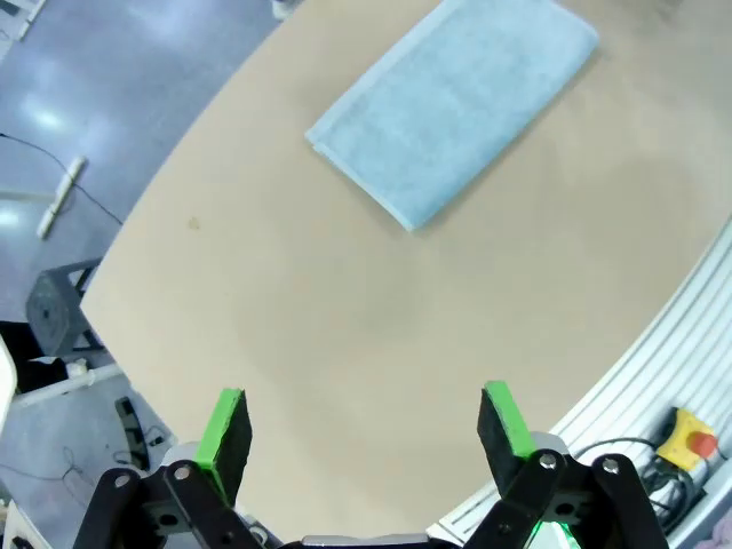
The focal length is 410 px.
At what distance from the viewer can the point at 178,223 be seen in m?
0.517

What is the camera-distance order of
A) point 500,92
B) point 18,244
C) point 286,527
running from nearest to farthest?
point 500,92 → point 286,527 → point 18,244

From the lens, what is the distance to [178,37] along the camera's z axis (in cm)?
148.1

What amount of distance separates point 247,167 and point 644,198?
48.2 centimetres

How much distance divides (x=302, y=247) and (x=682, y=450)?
627mm

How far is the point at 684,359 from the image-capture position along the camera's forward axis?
0.516 m

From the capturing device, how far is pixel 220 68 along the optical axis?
1.445 metres

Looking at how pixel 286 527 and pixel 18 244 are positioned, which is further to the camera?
pixel 18 244

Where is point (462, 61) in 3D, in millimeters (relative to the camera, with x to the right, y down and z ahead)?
(114, -259, 431)

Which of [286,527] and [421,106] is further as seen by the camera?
[286,527]

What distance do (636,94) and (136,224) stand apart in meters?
0.688

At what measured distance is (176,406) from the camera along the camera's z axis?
53.4cm

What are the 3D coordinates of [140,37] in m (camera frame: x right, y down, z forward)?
(-1.070, -1.167, 1.526)

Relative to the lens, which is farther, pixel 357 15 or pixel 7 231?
pixel 7 231

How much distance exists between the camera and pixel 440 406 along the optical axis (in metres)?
0.460

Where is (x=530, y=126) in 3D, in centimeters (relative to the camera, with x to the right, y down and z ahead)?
(18.7, -17.6, 42.3)

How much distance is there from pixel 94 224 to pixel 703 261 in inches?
83.22

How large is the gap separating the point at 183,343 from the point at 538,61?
0.578 meters

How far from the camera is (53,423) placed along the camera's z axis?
5.876 feet

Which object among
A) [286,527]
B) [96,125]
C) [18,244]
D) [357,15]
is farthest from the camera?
[18,244]

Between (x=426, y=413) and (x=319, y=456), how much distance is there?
0.487 ft

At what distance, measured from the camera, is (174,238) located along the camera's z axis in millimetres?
520

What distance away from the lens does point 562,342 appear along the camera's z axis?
0.429 meters
